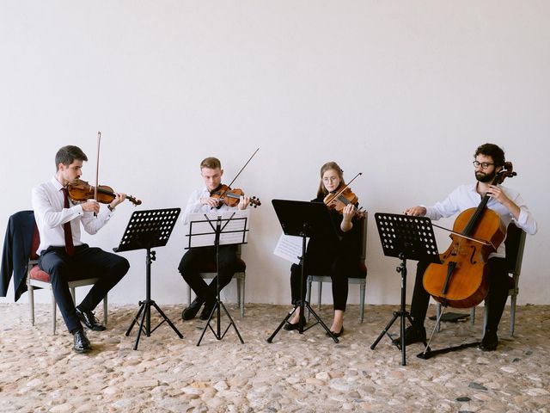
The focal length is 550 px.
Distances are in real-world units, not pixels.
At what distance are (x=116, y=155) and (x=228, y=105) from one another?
102 cm

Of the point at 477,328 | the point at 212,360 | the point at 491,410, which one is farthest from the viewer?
the point at 477,328

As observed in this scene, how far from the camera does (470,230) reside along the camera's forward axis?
334cm

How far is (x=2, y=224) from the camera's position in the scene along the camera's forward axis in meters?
4.63

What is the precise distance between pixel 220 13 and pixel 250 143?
1.09 metres

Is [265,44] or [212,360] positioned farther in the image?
[265,44]

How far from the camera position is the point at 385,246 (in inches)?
131

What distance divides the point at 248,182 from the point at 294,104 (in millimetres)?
756

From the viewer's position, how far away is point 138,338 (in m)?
3.53

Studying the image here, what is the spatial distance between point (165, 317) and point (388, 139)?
2304 millimetres

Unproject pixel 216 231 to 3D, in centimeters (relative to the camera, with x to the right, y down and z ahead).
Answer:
(-39, 17, 360)

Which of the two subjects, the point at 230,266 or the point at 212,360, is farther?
the point at 230,266

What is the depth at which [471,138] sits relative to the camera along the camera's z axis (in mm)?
4566

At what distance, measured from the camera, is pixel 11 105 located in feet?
14.9

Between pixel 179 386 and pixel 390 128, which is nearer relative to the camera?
pixel 179 386

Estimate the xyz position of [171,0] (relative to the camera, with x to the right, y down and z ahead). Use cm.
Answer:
(-85, -168, 450)

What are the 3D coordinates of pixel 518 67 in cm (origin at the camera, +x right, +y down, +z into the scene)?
(201, -114, 454)

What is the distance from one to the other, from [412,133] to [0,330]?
3.51m

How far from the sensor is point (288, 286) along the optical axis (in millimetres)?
4746

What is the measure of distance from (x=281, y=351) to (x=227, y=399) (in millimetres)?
783

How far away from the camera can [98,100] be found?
4570mm

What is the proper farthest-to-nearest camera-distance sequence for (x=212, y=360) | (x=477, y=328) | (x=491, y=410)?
(x=477, y=328) → (x=212, y=360) → (x=491, y=410)

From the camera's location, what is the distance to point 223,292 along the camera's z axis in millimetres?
4727
